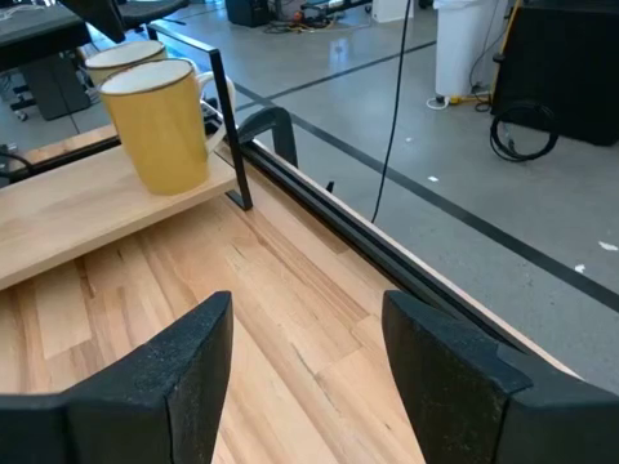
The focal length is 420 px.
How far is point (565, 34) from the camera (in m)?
1.836
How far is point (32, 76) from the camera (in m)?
2.890
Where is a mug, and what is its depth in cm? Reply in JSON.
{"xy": [151, 94], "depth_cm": 37.9}
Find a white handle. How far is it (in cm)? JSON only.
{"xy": [205, 76], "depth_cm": 41.7}
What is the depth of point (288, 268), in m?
0.409
